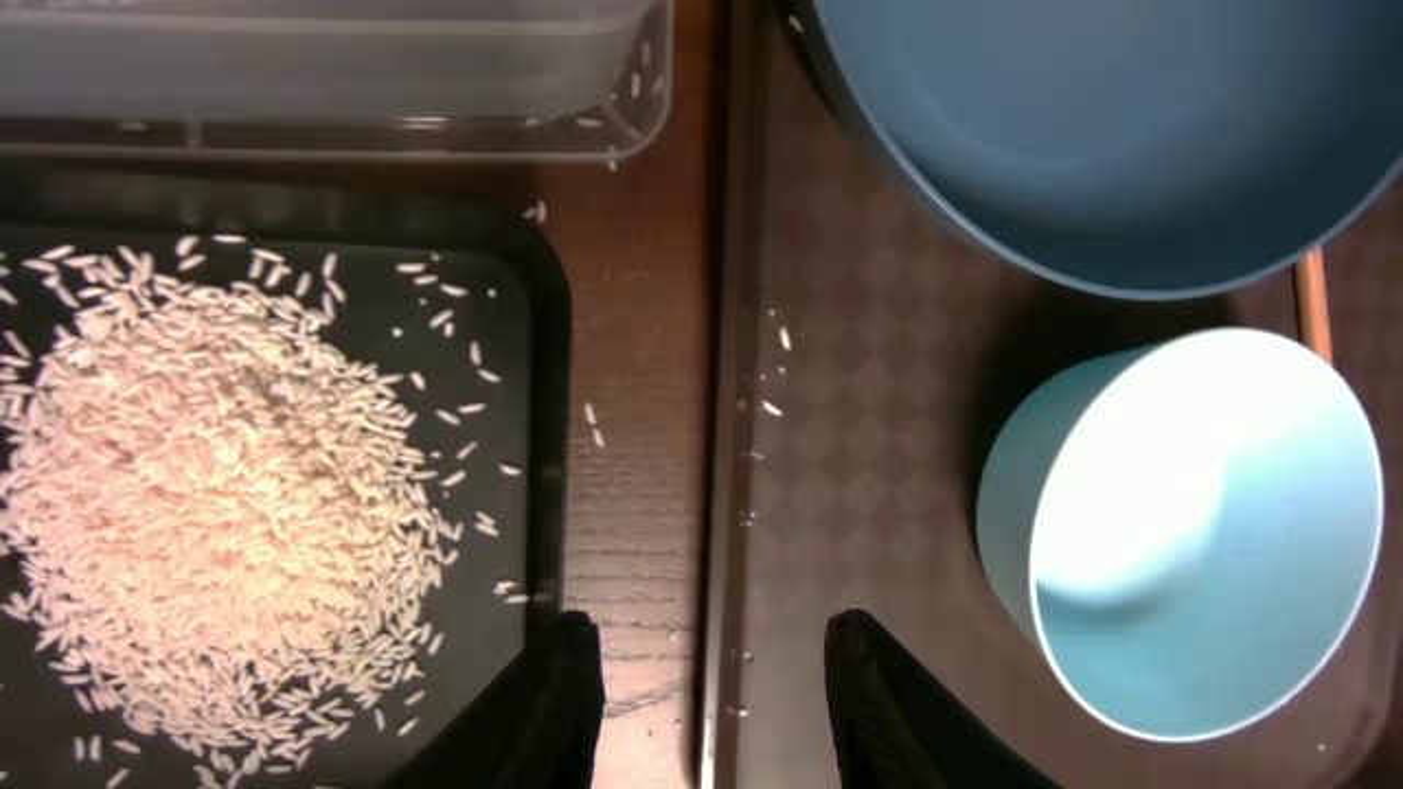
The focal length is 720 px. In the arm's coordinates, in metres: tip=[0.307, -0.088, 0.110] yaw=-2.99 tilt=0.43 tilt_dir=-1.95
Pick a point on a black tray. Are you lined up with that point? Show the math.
Black tray: pixel (66, 207)
Going straight down, the gripper lands at: (611, 471)
Offset right in the image ~ -0.134 m
Offset up in the image ~ 0.071 m
Image right, in the arm's axes = (cos(yaw), sin(yaw)) = (cos(-2.99), sin(-2.99)) = (-0.989, -0.151)
Image up, in the arm's axes = (-sin(yaw), cos(yaw)) = (0.151, -0.989)
Move = offset right * image right + offset up * image up = -0.134 * (-0.989, -0.151) + 0.071 * (0.151, -0.989) = (0.143, -0.050) m
Target = tip + move = (0.307, -0.088) + (0.143, -0.050) = (0.450, -0.138) m
Distance to move = sqrt(0.143**2 + (-0.050)**2) = 0.151 m
Lined up (within 0.02 m)? 0.151 >= 0.02, so no
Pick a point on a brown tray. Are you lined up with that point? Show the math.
Brown tray: pixel (932, 332)
Going straight down, the gripper lands at: (611, 471)
Offset right in the image ~ 0.102 m
Offset up in the image ~ 0.042 m
Image right, in the arm's axes = (cos(yaw), sin(yaw)) = (cos(-2.99), sin(-2.99)) = (-0.989, -0.151)
Image up, in the arm's axes = (-sin(yaw), cos(yaw)) = (0.151, -0.989)
Move = offset right * image right + offset up * image up = 0.102 * (-0.989, -0.151) + 0.042 * (0.151, -0.989) = (-0.095, -0.057) m
Target = tip + move = (0.307, -0.088) + (-0.095, -0.057) = (0.212, -0.145) m
Distance to move = sqrt((-0.095)**2 + (-0.057)**2) = 0.111 m
Lined up (within 0.02 m)? 0.111 >= 0.02, so no
